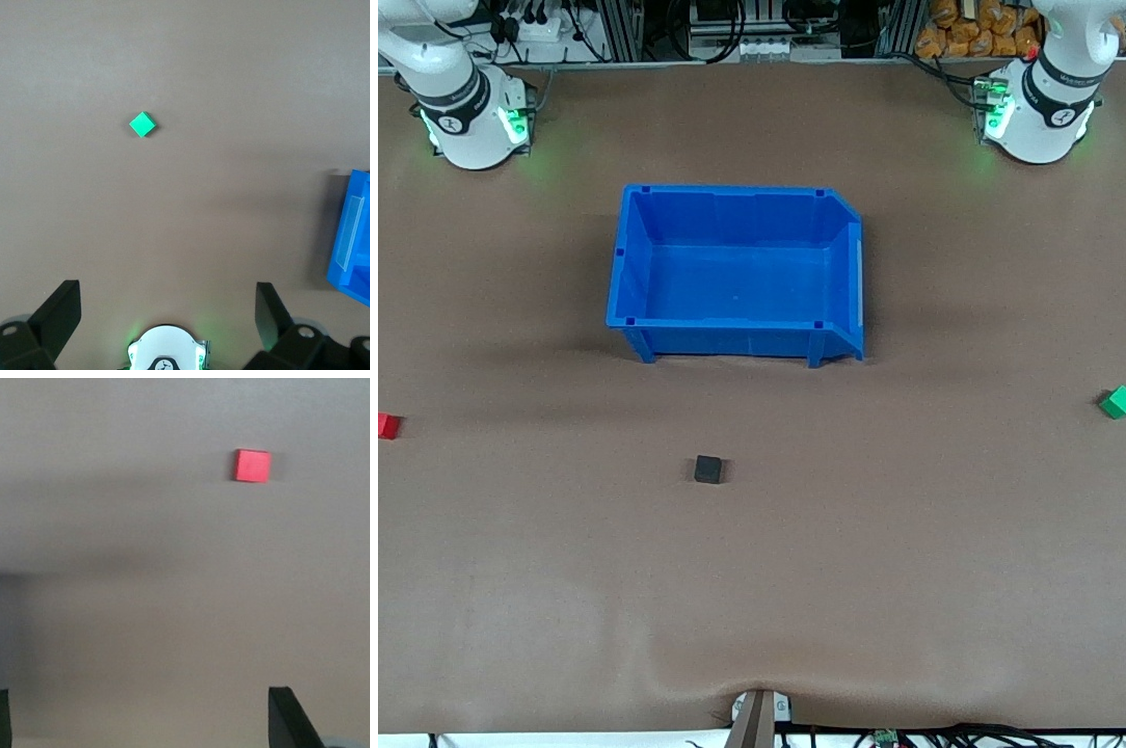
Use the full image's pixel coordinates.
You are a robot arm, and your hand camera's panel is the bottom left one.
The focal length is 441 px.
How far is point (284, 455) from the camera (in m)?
0.537
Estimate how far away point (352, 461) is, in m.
0.534
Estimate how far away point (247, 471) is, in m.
0.517
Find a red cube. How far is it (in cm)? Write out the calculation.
Position in the image: (253, 465)
Edge pixels: (233, 464), (269, 468)
Size in pixels = √((269 − 233)² + (468 − 464)²) = 36 px
True size ≈ 4.3 cm
Depth = focal length × true size ÷ size in pixels = 441 × 4.3 ÷ 36 = 52.7 cm
